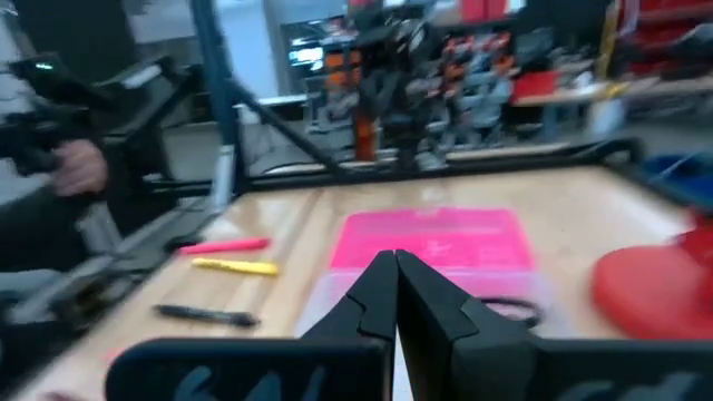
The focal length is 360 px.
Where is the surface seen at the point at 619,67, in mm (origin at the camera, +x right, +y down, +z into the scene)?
(1686, -867, 2296)

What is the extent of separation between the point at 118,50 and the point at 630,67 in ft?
11.235

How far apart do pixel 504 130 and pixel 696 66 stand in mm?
1295

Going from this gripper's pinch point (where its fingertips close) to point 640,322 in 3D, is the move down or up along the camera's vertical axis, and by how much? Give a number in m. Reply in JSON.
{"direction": "down", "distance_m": 0.079}

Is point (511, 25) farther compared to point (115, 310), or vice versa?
point (511, 25)

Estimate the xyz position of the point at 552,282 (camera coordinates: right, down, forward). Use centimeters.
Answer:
(20.3, 8.4, 37.6)

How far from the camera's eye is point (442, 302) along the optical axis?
0.232 ft

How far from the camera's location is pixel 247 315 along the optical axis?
37.4 cm

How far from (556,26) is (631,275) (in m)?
3.988

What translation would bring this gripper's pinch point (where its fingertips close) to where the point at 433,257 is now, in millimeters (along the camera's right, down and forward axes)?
(75, 45, 300)

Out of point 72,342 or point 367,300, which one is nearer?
point 367,300

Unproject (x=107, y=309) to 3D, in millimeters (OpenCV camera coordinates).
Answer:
(-288, 123, 409)

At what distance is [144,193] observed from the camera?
80.5 centimetres

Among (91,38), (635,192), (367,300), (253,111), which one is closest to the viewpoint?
(367,300)

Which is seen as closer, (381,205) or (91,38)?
(381,205)

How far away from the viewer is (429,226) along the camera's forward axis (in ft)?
1.535

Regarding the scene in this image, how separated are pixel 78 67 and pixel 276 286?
2555mm

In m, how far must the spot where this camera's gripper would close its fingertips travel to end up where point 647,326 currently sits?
0.290

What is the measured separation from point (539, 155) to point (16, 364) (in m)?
0.844

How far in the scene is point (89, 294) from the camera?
39.0 centimetres

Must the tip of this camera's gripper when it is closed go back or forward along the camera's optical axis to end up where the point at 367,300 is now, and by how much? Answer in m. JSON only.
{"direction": "back", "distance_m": 0.038}

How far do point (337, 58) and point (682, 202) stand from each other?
2355 millimetres

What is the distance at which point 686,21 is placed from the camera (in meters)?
3.143

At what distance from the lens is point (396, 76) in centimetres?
50.8

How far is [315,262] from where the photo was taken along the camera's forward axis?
473 mm

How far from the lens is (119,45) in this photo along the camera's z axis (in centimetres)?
246.9

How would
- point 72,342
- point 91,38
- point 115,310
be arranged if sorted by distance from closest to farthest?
point 72,342 → point 115,310 → point 91,38
